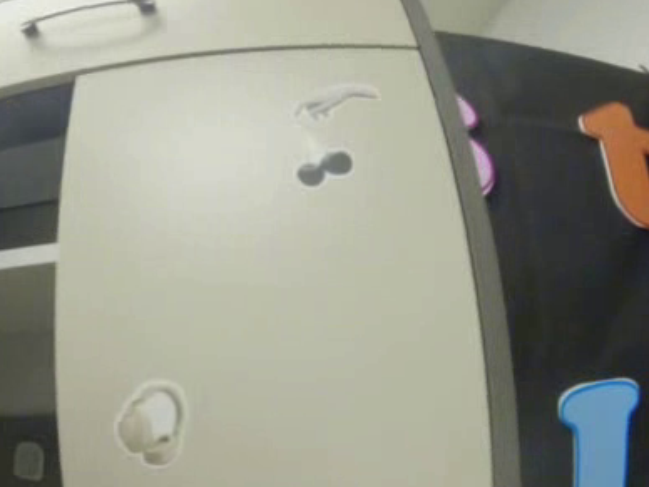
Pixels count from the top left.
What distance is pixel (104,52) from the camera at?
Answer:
I'd estimate 0.360 metres.
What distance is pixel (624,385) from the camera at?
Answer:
I'd estimate 0.662 metres.
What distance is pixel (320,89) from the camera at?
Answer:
I'd estimate 0.353 metres.
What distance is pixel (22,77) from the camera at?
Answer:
I'd estimate 0.349 metres.
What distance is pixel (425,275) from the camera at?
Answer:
I'd estimate 0.306 metres.
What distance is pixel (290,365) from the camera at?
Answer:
I'd estimate 0.281 metres.
